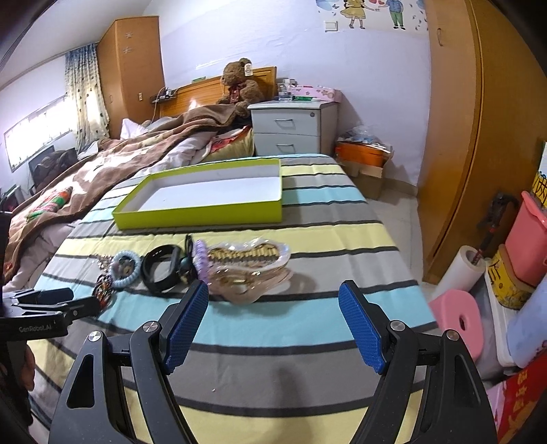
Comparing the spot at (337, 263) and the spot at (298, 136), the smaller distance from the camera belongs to the spot at (337, 263).
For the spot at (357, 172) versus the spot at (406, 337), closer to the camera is the spot at (406, 337).
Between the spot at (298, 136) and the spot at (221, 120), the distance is 479 millimeters.
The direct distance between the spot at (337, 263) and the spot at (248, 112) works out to 1136 millimeters.
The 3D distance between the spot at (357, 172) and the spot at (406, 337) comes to 1224 millimeters.
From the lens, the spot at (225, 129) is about 1095 millimeters away.
